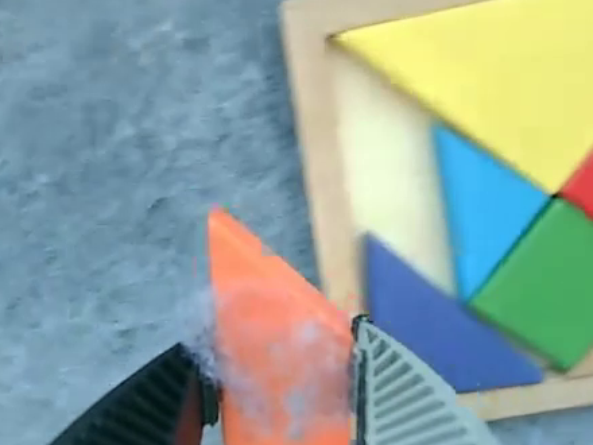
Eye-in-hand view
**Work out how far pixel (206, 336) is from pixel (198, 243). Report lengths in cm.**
about 5.5 centimetres

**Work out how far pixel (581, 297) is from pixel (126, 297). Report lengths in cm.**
about 12.4 centimetres

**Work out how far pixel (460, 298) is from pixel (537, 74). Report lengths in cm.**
about 5.9 centimetres

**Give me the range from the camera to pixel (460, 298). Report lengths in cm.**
about 16.6 centimetres

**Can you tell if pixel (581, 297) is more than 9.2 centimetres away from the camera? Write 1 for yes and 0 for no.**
1

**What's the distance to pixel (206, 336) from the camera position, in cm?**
about 11.8 centimetres

